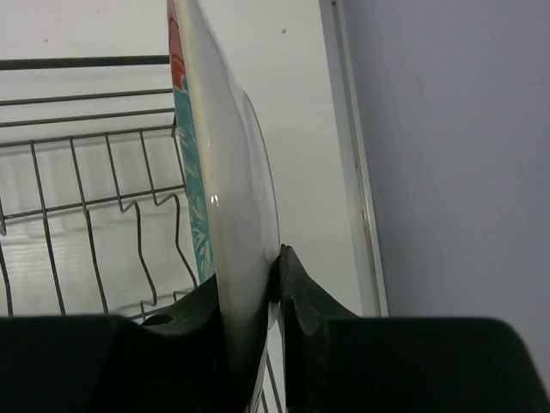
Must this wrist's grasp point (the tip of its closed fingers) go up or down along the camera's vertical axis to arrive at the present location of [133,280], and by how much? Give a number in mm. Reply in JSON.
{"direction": "down", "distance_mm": 49}

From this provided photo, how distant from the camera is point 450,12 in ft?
1.110

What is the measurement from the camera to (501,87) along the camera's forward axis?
299mm

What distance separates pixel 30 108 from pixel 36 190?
77 millimetres

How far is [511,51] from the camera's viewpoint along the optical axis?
28.8cm

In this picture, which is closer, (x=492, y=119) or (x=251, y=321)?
(x=251, y=321)

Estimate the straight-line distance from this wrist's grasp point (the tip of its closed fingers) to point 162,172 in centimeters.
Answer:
22.9

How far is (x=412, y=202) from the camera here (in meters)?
0.407

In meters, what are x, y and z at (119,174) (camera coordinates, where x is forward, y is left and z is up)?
(0.329, 0.154, 0.034)

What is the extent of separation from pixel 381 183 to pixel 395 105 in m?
0.101

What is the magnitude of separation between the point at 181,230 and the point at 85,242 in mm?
87

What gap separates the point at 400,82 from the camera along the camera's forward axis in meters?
0.407

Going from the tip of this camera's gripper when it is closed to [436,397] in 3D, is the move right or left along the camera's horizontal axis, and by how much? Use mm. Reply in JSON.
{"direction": "right", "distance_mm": 19}

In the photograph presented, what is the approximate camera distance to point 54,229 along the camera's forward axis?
30.4 centimetres

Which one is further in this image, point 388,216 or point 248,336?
point 388,216

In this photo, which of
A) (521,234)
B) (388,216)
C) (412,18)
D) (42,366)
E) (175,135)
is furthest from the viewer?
(388,216)

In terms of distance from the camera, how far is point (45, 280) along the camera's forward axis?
297 mm

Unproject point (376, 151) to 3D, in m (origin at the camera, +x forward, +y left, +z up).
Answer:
(0.454, -0.134, 0.077)

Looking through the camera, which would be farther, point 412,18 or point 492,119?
point 412,18

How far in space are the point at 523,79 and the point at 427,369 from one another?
34.0 centimetres

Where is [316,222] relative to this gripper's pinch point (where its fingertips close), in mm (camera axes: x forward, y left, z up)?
(245, -51, 3)

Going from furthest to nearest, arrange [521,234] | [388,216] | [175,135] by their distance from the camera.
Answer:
[388,216]
[175,135]
[521,234]

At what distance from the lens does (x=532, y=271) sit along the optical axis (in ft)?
0.945

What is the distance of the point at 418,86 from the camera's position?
0.383m

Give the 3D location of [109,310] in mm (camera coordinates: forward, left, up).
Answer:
(311, 154, -93)

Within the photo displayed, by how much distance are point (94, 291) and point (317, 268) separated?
22.7 centimetres

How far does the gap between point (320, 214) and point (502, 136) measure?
0.194m
